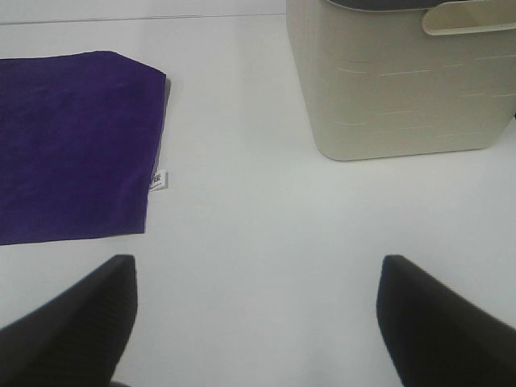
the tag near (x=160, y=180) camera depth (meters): 0.457
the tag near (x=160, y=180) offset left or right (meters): left: 0.104
